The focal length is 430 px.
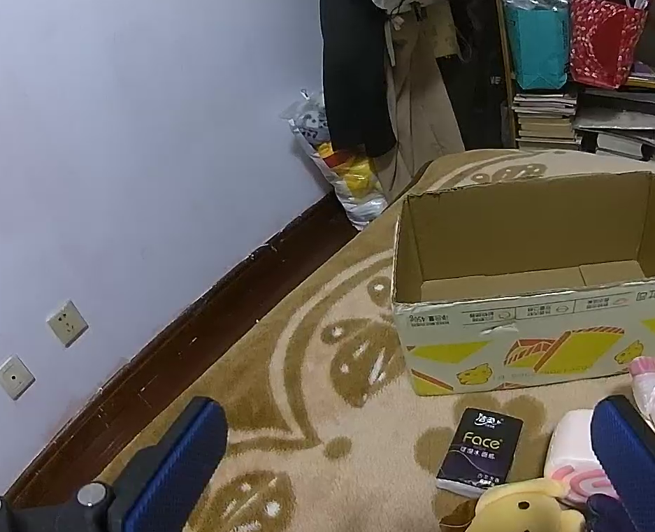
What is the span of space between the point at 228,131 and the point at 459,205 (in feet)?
3.198

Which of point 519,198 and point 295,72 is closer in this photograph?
point 519,198

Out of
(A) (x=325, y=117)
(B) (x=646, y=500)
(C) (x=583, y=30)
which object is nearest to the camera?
(B) (x=646, y=500)

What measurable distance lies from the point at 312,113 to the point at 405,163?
330 millimetres

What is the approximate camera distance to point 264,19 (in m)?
1.165

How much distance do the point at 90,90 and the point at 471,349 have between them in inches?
40.56

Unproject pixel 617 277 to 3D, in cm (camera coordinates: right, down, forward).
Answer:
(28.9, 1.0, 36.3)

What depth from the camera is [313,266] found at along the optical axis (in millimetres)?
1437

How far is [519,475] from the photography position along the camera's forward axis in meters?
0.259

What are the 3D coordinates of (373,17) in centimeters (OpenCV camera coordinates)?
(9.9, -68.6, 104.6)

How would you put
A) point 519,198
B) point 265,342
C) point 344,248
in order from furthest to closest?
point 344,248 → point 265,342 → point 519,198

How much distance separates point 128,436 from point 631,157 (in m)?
1.658

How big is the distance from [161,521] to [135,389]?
1192 millimetres

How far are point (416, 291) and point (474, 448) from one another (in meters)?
0.174

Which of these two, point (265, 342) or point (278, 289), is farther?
point (278, 289)

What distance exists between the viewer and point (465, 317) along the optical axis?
0.889 feet

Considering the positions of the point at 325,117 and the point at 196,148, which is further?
the point at 325,117

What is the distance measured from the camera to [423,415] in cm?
32.7

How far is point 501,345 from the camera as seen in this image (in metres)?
0.285

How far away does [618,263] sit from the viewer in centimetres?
37.4

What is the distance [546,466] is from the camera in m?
0.222

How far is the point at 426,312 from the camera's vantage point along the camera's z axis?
0.899ft

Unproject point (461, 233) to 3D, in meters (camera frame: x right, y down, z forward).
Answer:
(0.127, -0.032, 0.398)
